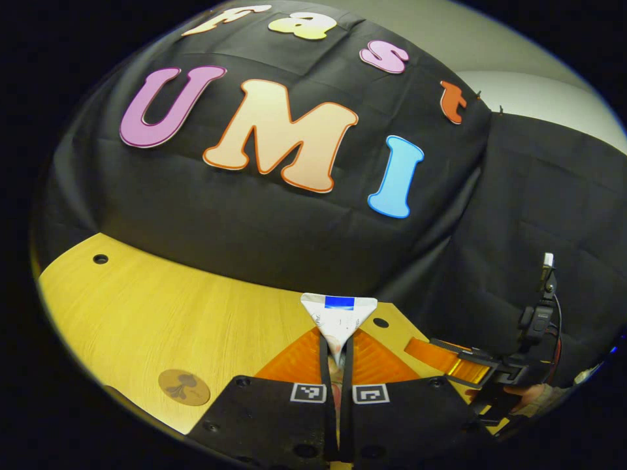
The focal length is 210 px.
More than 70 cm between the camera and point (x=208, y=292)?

No.

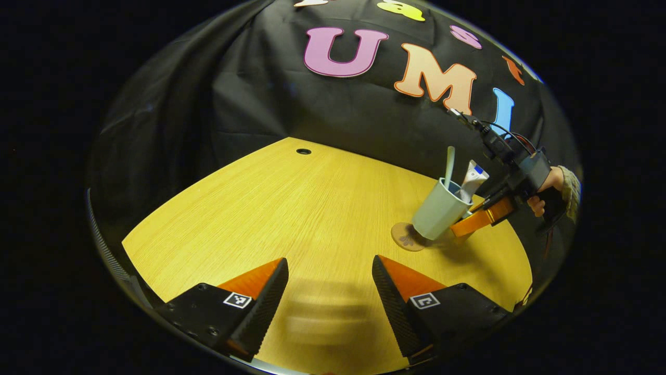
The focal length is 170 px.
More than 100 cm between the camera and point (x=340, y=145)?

No.

